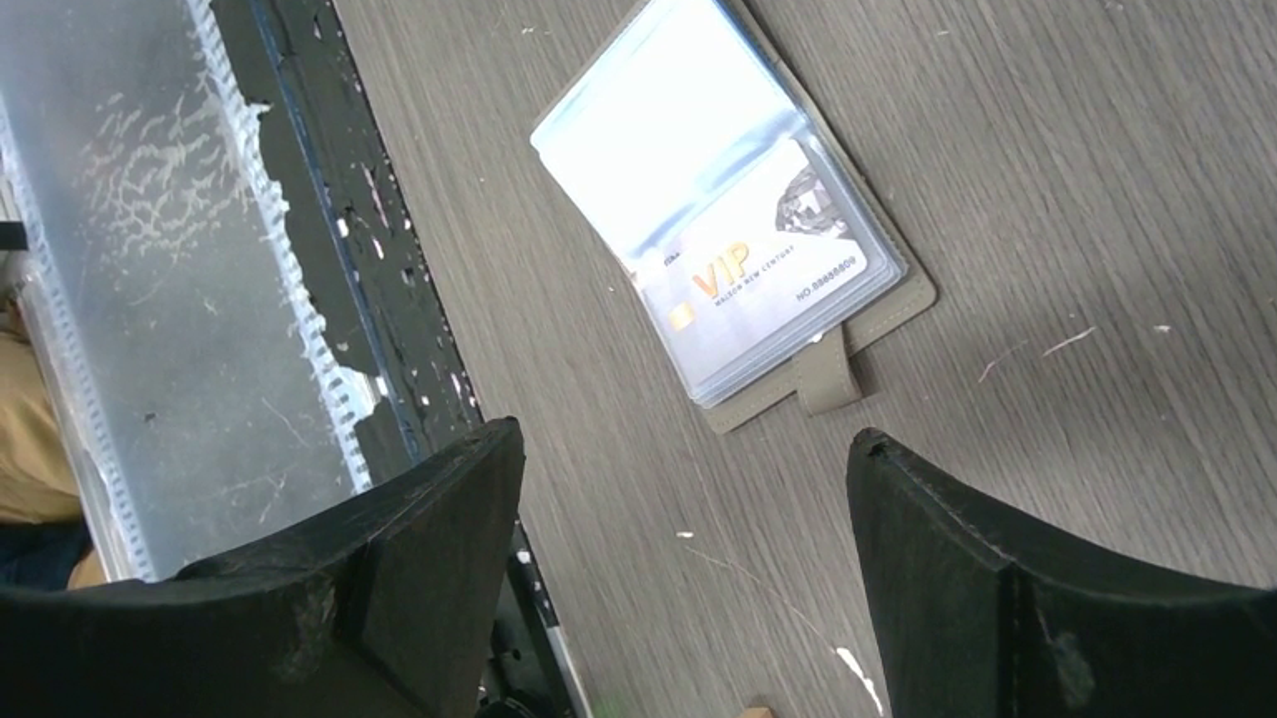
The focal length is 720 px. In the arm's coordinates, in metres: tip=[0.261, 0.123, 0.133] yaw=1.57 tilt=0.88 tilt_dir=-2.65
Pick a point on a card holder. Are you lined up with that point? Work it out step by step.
Card holder: at (814, 373)
Spot straight below the gripper: (851, 372)
Gap right in the image ≈ -0.014 m
Gap up in the image ≈ -0.001 m
Image right, in the arm's axes = (cos(yaw), sin(yaw)) = (cos(1.57), sin(1.57)) = (0.001, 1.000)
Image up, in the arm's axes = (-sin(yaw), cos(yaw)) = (-1.000, 0.001)
Move = gap right × image right + gap up × image up = -0.014 × (0.001, 1.000) + (-0.001) × (-1.000, 0.001) = (0.001, -0.014) m
Target = tip + move = (0.261, 0.123) + (0.001, -0.014) = (0.262, 0.109) m
Length of the move = √(0.001² + (-0.014)²) = 0.014 m
Lined up (within 0.02 m)? 0.014 < 0.02, so yes
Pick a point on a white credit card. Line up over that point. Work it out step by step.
White credit card: at (764, 255)
Spot straight below the gripper: (851, 372)
Gap right in the image ≈ -0.032 m
Gap up in the image ≈ 0.041 m
Image right, in the arm's axes = (cos(yaw), sin(yaw)) = (cos(1.57), sin(1.57)) = (0.001, 1.000)
Image up, in the arm's axes = (-sin(yaw), cos(yaw)) = (-1.000, 0.001)
Move = gap right × image right + gap up × image up = -0.032 × (0.001, 1.000) + 0.041 × (-1.000, 0.001) = (-0.041, -0.032) m
Target = tip + move = (0.261, 0.123) + (-0.041, -0.032) = (0.220, 0.091) m
Length of the move = √((-0.041)² + (-0.032)²) = 0.052 m
Lined up to begin with (within 0.02 m)? 0.052 ≥ 0.02, so no
